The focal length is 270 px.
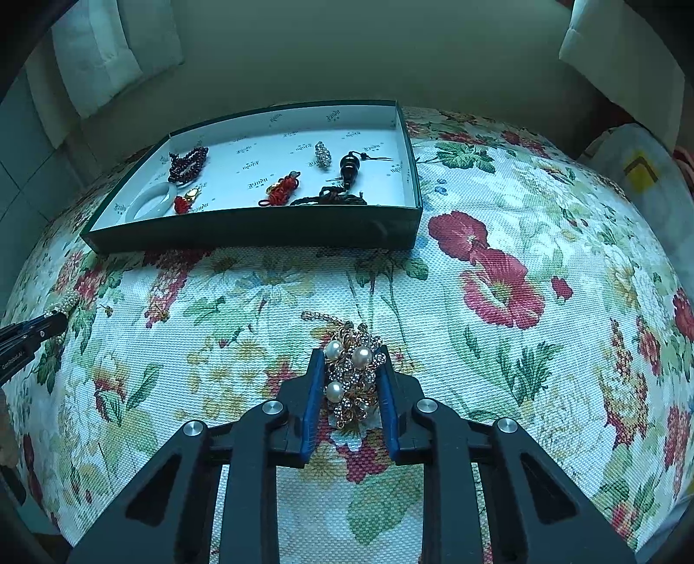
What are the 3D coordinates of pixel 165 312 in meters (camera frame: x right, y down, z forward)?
(-0.126, 0.015, 0.150)

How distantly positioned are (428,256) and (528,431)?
0.124 meters

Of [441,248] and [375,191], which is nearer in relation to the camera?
[441,248]

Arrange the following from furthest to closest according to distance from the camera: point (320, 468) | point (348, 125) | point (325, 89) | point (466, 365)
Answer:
point (325, 89) → point (348, 125) → point (466, 365) → point (320, 468)

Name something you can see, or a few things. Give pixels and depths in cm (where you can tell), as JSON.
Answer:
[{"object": "white bag", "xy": [638, 174]}, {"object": "black pendant", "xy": [349, 167], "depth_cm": 20.3}]

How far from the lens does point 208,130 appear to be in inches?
11.06

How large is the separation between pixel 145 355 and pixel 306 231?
0.138 meters

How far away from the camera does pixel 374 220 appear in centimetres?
14.9

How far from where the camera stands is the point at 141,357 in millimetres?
134

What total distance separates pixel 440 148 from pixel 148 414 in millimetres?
348

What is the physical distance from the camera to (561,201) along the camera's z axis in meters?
0.202

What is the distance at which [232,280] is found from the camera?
164mm

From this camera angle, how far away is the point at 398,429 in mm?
70

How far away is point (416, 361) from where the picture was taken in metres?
0.130

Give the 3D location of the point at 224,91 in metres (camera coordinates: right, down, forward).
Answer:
(-0.258, -0.407, 0.387)

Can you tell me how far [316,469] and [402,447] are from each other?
0.065 metres

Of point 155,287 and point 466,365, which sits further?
point 155,287

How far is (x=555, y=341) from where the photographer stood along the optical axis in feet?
0.418
